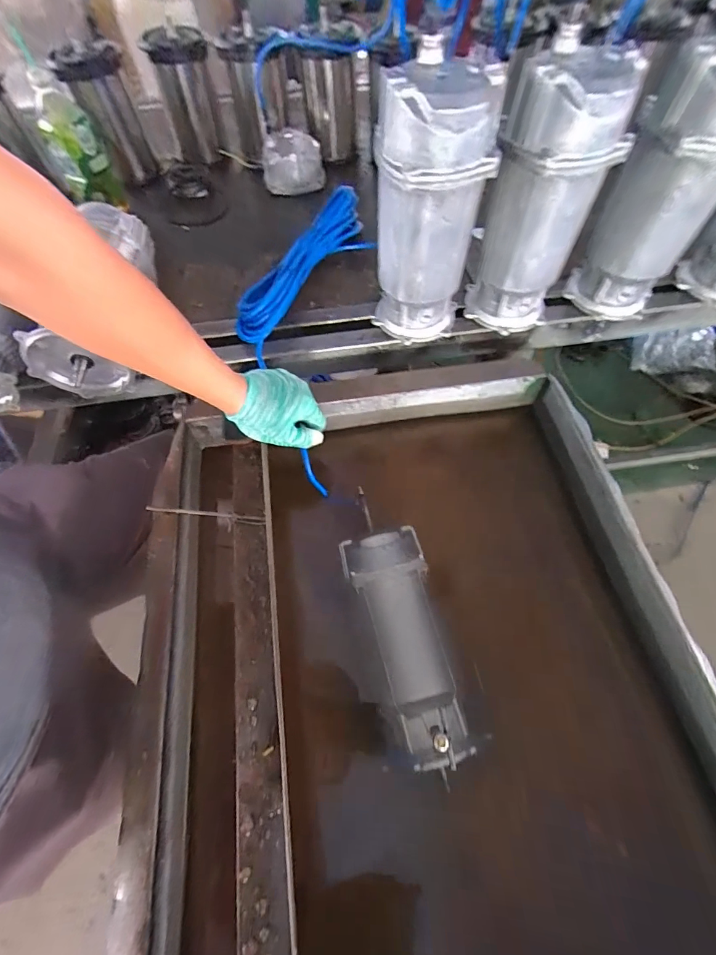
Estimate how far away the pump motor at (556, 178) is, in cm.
53.1
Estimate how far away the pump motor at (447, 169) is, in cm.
52.9
